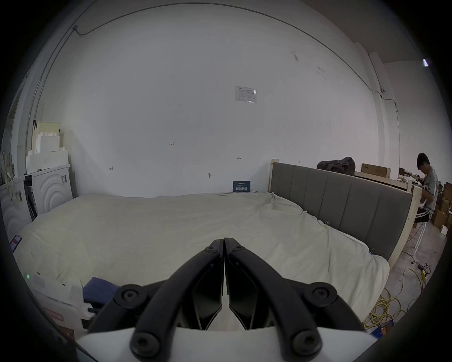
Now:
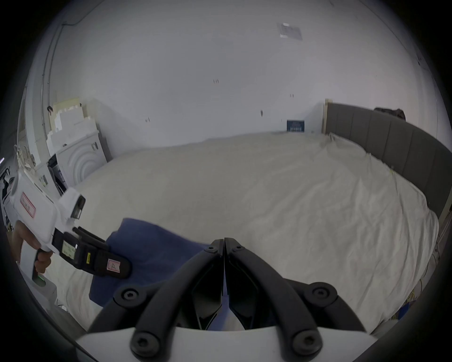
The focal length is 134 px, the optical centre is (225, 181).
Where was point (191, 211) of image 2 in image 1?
[126, 264]
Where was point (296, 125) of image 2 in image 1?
[241, 186]
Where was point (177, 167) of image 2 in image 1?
[125, 224]
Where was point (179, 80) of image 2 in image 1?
[141, 136]
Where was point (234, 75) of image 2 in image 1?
[188, 139]
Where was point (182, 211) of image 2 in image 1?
[120, 263]
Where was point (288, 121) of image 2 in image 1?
[234, 182]
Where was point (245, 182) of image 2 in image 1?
[169, 247]
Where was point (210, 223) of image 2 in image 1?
[135, 275]
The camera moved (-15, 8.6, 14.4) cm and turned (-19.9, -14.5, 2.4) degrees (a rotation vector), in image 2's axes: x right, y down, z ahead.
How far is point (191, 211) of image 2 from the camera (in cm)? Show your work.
Match in image 1: (126, 264)
Lens distortion: too large to triangulate
Estimated depth ≈ 34.0 cm
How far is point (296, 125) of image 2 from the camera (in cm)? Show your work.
Match in image 1: (241, 186)
Lens distortion: too large to triangulate
Estimated depth ≈ 99.8 cm
